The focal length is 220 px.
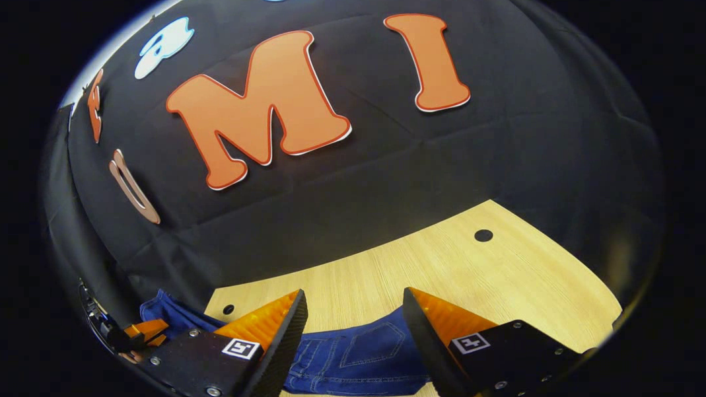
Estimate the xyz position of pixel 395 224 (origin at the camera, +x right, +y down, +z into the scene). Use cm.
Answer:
(12.8, 8.9, 61.3)

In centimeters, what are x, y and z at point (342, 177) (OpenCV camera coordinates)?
(-2.4, -5.6, 48.5)

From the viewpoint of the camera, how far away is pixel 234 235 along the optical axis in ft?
1.716

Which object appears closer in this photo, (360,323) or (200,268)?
(360,323)

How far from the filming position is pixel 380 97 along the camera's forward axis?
15.64 inches

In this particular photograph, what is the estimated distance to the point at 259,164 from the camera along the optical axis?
0.425 metres

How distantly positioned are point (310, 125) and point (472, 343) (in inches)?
17.34

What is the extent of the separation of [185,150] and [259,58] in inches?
11.34

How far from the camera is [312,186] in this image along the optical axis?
483 millimetres

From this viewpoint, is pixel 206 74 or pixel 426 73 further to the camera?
pixel 426 73

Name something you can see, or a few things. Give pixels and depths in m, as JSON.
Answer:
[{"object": "jeans", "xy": [362, 362], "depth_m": 0.258}, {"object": "black cloth wall", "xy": [353, 211], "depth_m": 0.548}]

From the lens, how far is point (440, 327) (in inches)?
3.30

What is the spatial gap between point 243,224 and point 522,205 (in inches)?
37.79

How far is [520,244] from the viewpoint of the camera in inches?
16.88

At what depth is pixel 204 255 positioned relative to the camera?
544 millimetres

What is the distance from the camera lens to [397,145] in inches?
18.40

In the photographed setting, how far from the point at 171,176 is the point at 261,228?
30.1 cm

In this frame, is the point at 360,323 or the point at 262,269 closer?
the point at 360,323
